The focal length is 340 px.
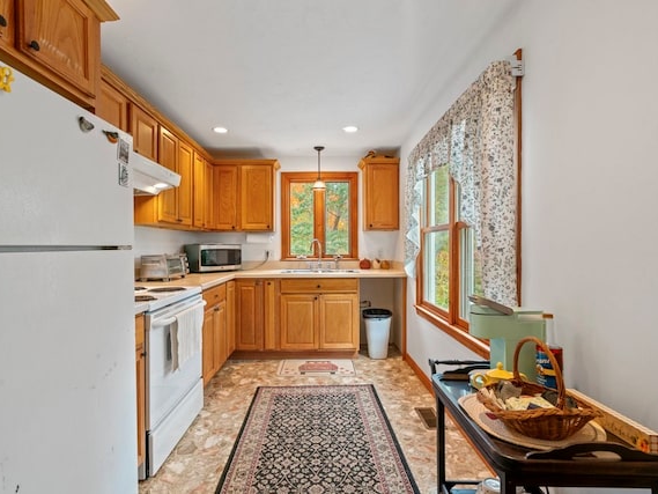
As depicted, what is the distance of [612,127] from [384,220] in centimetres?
291

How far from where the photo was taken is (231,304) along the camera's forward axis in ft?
11.3

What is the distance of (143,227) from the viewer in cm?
290

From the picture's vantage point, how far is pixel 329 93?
2.53 meters

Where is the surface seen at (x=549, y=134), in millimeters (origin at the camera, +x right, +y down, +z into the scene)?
(877, -447, 1388)

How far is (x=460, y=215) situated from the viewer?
7.13 ft

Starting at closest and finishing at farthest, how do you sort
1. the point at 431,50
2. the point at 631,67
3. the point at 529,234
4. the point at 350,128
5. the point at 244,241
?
1. the point at 631,67
2. the point at 529,234
3. the point at 431,50
4. the point at 350,128
5. the point at 244,241

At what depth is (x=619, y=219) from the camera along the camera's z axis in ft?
3.49

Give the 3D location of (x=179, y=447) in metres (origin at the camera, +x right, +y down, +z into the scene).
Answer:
(-0.90, 1.20, 2.02)

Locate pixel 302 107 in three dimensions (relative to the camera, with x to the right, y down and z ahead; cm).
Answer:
(-22, -114, 278)

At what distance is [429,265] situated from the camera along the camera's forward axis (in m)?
3.14

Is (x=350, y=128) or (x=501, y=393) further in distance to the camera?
(x=350, y=128)

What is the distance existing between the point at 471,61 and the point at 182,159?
7.89ft

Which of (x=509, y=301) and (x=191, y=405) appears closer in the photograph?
(x=509, y=301)

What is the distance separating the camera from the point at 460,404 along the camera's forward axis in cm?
111

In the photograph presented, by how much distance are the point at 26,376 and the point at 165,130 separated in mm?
2353

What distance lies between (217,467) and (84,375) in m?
1.18

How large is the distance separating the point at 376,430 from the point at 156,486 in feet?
4.21

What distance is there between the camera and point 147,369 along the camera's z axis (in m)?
1.72

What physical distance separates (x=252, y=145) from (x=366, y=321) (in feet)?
7.70

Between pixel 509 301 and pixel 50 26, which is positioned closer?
pixel 50 26

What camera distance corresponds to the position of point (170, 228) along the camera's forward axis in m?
3.27

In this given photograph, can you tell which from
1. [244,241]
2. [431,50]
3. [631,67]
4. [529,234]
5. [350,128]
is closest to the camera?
[631,67]
